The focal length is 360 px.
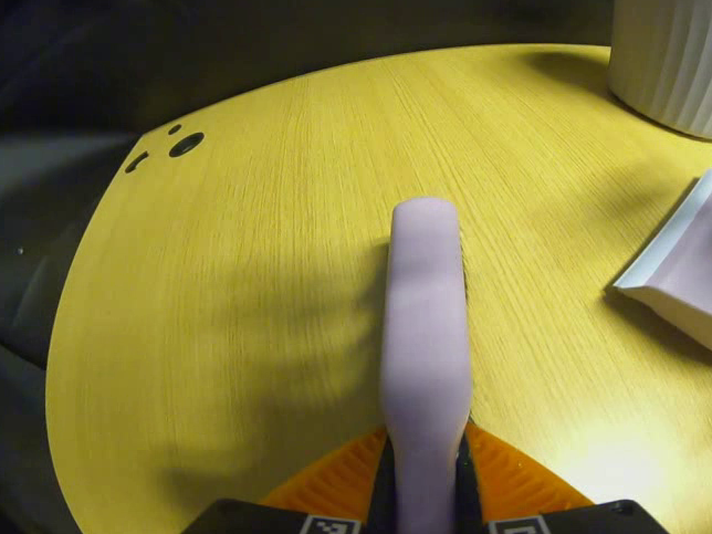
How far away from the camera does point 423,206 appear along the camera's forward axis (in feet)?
0.522

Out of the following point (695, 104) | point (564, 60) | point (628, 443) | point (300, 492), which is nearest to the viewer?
point (300, 492)

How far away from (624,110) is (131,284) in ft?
1.698

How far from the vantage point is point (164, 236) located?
293 millimetres

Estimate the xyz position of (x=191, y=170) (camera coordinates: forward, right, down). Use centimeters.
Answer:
(34.8, -18.5, -11.7)

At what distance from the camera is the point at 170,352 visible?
0.713ft

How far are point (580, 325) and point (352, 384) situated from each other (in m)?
0.129

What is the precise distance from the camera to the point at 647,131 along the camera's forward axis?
234mm

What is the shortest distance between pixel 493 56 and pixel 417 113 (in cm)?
20.2

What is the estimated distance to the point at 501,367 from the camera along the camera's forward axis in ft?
0.525

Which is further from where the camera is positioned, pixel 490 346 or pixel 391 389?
pixel 490 346

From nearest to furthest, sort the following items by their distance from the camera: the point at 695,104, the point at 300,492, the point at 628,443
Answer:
the point at 300,492 → the point at 628,443 → the point at 695,104

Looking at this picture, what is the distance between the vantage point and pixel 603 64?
0.326 metres

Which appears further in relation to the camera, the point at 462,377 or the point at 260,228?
the point at 260,228

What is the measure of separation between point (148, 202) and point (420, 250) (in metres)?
0.329

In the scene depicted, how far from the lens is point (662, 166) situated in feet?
0.673

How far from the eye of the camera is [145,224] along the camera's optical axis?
31.2 centimetres

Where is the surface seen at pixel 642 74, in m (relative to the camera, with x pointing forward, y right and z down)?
(0.211, 0.266, -0.225)

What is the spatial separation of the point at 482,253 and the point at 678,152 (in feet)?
0.808

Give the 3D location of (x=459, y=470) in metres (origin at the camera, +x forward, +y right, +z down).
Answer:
(0.095, 0.031, 0.077)

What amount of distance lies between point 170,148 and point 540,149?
43.4 cm

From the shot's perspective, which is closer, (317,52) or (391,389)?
(391,389)

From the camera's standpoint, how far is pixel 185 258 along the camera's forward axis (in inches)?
10.52
